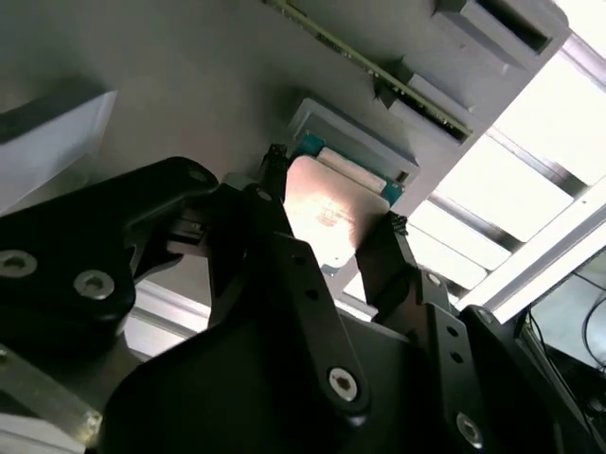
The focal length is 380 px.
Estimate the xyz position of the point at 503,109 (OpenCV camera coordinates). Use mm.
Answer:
(84, -48, 155)

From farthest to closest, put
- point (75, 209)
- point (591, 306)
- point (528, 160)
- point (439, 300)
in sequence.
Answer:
point (591, 306), point (528, 160), point (439, 300), point (75, 209)

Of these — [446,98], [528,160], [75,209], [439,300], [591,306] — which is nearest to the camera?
[75,209]

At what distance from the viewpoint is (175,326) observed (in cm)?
24.3

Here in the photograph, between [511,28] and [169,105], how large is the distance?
130mm

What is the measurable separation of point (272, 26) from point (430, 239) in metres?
0.129

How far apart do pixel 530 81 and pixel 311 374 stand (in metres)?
0.150

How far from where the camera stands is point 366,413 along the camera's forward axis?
0.198 ft

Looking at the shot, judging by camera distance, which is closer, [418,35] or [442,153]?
[418,35]

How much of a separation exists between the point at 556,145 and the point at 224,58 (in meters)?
0.151

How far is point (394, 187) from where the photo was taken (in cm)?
14.2

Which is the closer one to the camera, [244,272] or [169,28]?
[244,272]

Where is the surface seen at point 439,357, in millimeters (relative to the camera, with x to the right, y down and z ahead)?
(30, 28, 80)

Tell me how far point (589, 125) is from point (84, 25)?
0.700 feet

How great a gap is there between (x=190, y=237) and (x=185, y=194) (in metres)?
0.013

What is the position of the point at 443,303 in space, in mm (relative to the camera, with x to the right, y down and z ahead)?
(41, 22, 108)

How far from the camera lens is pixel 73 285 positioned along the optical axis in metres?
0.063

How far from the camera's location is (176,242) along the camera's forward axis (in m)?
0.101

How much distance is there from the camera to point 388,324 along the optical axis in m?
0.112

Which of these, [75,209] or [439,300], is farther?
[439,300]

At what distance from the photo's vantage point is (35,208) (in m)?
0.073

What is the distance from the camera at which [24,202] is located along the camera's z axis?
7.23 inches

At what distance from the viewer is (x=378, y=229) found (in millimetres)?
148
